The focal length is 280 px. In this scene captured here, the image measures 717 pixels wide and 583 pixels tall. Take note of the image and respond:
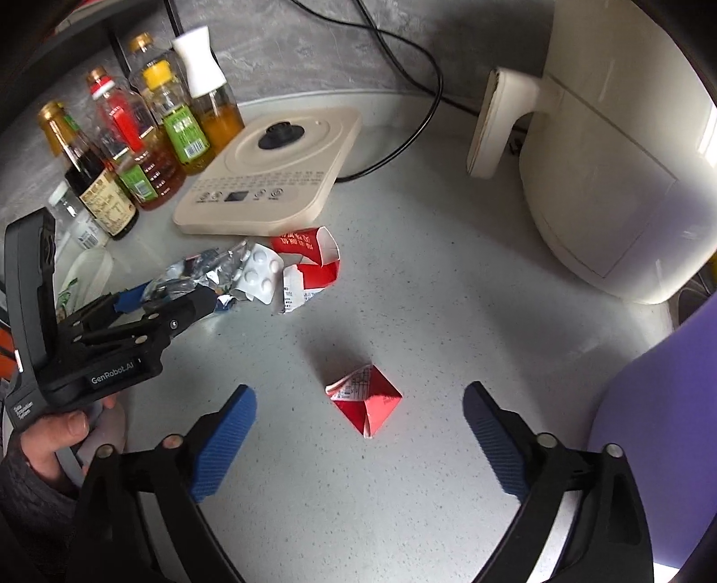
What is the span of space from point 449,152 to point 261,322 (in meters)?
0.269

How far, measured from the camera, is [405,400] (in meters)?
0.159

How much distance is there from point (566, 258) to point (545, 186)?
0.201 ft

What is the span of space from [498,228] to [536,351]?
0.112 metres

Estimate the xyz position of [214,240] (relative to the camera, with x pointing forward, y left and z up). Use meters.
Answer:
(0.237, 0.141, 0.065)

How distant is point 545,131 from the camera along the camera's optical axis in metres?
0.150

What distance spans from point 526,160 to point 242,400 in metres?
0.291

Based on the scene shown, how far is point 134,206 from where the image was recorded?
0.908 ft

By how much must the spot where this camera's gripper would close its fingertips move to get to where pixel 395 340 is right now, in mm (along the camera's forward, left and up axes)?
(48, -23, 15)

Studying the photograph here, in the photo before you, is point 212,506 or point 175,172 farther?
point 175,172

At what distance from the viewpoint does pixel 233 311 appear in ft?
0.653

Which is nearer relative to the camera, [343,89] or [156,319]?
[156,319]

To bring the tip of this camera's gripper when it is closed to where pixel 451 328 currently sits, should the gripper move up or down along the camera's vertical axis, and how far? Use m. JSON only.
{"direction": "up", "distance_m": 0.022}

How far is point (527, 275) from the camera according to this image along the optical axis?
0.190 meters

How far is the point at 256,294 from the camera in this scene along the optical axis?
0.618ft

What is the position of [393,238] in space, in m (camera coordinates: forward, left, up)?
(0.215, -0.028, 0.055)

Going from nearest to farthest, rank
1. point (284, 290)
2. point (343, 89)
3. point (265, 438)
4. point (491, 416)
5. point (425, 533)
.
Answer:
point (491, 416)
point (425, 533)
point (265, 438)
point (284, 290)
point (343, 89)

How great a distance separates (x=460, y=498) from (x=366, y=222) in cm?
21.7

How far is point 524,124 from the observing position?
0.792ft

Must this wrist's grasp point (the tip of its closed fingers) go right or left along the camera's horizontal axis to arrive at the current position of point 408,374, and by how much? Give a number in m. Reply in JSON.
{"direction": "right", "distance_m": 0.030}

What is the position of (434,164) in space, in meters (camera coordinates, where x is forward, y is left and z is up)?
(0.259, -0.080, 0.153)

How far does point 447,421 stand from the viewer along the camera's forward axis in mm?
150

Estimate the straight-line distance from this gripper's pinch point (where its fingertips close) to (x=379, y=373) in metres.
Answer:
0.037

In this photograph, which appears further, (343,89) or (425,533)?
(343,89)

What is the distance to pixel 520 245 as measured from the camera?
0.667ft

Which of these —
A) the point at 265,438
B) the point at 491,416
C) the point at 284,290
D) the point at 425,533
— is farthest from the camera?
the point at 284,290

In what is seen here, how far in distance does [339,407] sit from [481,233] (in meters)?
0.176
